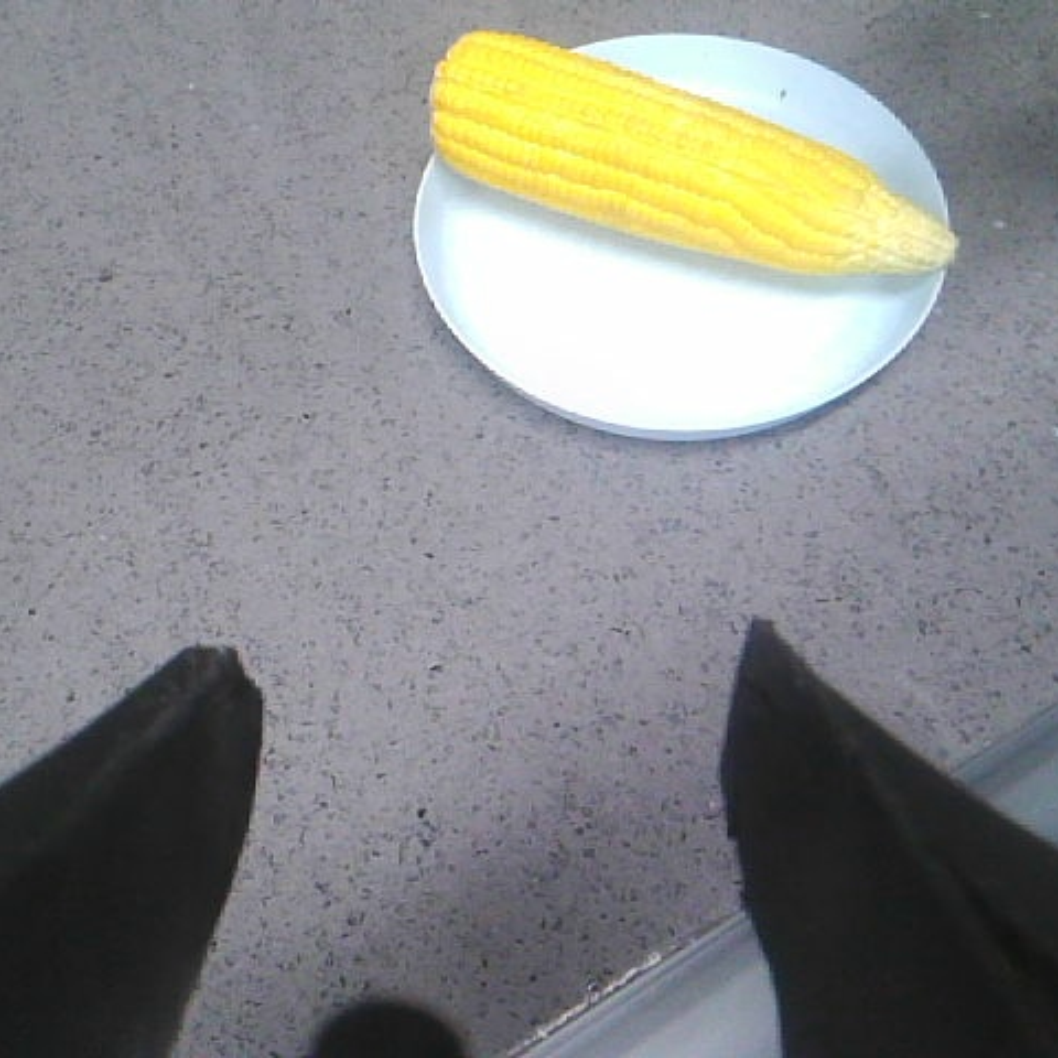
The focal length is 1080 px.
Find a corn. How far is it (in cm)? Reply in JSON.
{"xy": [556, 126], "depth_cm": 35.8}
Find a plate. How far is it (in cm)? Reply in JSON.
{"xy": [633, 336], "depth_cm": 37.2}
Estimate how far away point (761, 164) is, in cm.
34.7
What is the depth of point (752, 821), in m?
0.110
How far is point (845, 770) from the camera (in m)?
0.092
